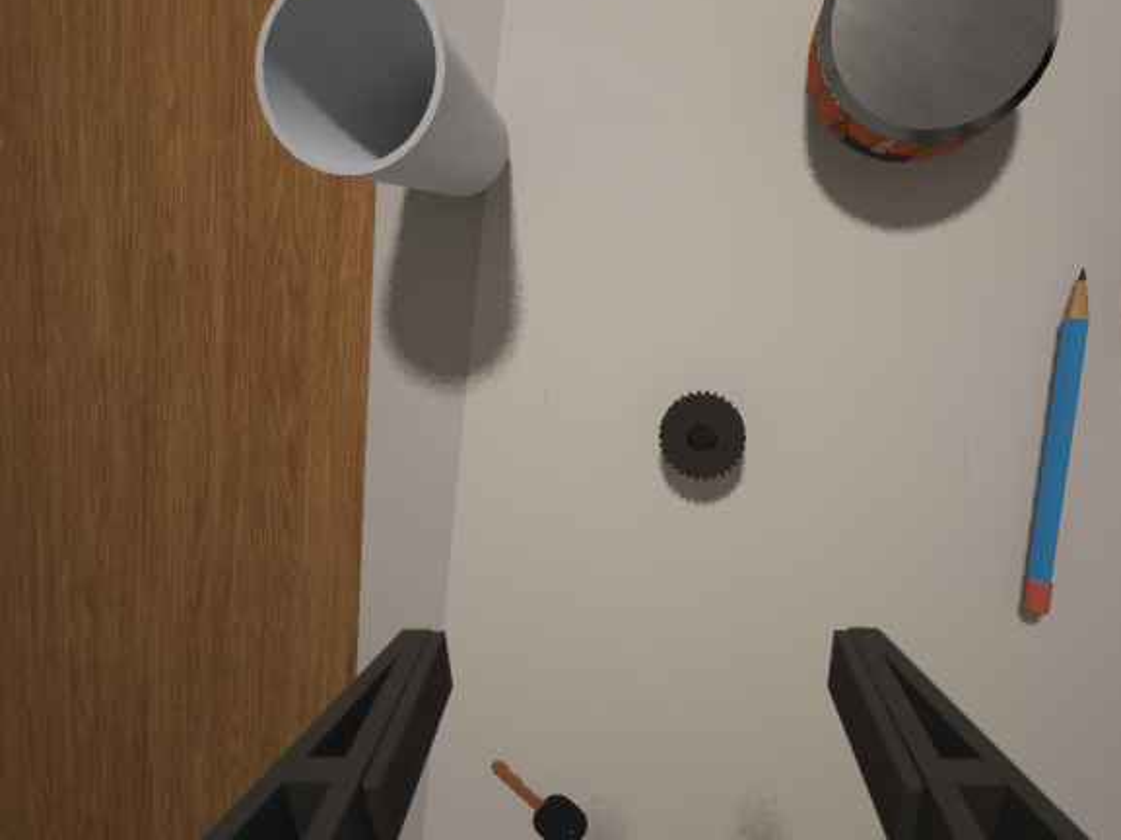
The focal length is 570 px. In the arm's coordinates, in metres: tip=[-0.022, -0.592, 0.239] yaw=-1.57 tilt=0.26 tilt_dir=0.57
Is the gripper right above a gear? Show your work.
Gear: pixel (698, 454)
Going straight down, the gripper lands at: (690, 432)
Gap right in the image: about 0.004 m
Gap up in the image: about -0.006 m
Image right, in the arm's axes = (cos(yaw), sin(yaw)) = (cos(-1.57), sin(-1.57)) = (0.001, -1.000)
Image up, in the arm's axes = (-sin(yaw), cos(yaw)) = (1.000, 0.001)
Move = gap right * image right + gap up * image up = 0.004 * (0.001, -1.000) + (-0.006) * (1.000, 0.001) = (-0.006, -0.004) m
New position = tip + move = (-0.022, -0.592) + (-0.006, -0.004) = (-0.028, -0.596) m
Length of the move = sqrt((-0.006)^2 + (-0.004)^2) = 0.007 m
Lined up (within 0.02 m)? 0.007 < 0.02, so yes
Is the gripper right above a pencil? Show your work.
Pencil: pixel (1057, 452)
Going straight down, the gripper lands at: (690, 432)
Gap right in the image: about 0.155 m
Gap up in the image: about -0.003 m
Image right, in the arm's axes = (cos(yaw), sin(yaw)) = (cos(-1.57), sin(-1.57)) = (0.001, -1.000)
Image up, in the arm's axes = (-sin(yaw), cos(yaw)) = (1.000, 0.001)
Move = gap right * image right + gap up * image up = 0.155 * (0.001, -1.000) + (-0.003) * (1.000, 0.001) = (-0.003, -0.155) m
New position = tip + move = (-0.022, -0.592) + (-0.003, -0.155) = (-0.025, -0.747) m
Length of the move = sqrt((-0.003)^2 + (-0.155)^2) = 0.155 m
Lined up (within 0.02 m)? 0.155 >= 0.02, so no
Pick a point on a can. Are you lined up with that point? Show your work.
Can: pixel (933, 32)
Going straight down, the gripper lands at: (690, 432)
Gap right in the image: about 0.091 m
Gap up in the image: about 0.159 m
Image right, in the arm's axes = (cos(yaw), sin(yaw)) = (cos(-1.57), sin(-1.57)) = (0.001, -1.000)
Image up, in the arm's axes = (-sin(yaw), cos(yaw)) = (1.000, 0.001)
Move = gap right * image right + gap up * image up = 0.091 * (0.001, -1.000) + 0.159 * (1.000, 0.001) = (0.159, -0.091) m
New position = tip + move = (-0.022, -0.592) + (0.159, -0.091) = (0.137, -0.683) m
Length of the move = sqrt(0.159^2 + (-0.091)^2) = 0.183 m
Lined up (within 0.02 m)? 0.183 >= 0.02, so no
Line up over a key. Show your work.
Key: pixel (546, 811)
Going straight down, the gripper lands at: (690, 432)
Gap right in the image: about -0.077 m
Gap up in the image: about -0.207 m
Image right, in the arm's axes = (cos(yaw), sin(yaw)) = (cos(-1.57), sin(-1.57)) = (0.001, -1.000)
Image up, in the arm's axes = (-sin(yaw), cos(yaw)) = (1.000, 0.001)
Move = gap right * image right + gap up * image up = -0.077 * (0.001, -1.000) + (-0.207) * (1.000, 0.001) = (-0.207, 0.077) m
New position = tip + move = (-0.022, -0.592) + (-0.207, 0.077) = (-0.229, -0.515) m
Length of the move = sqrt((-0.207)^2 + 0.077^2) = 0.221 m
Already lined up (within 0.02 m)? 0.221 >= 0.02, so no
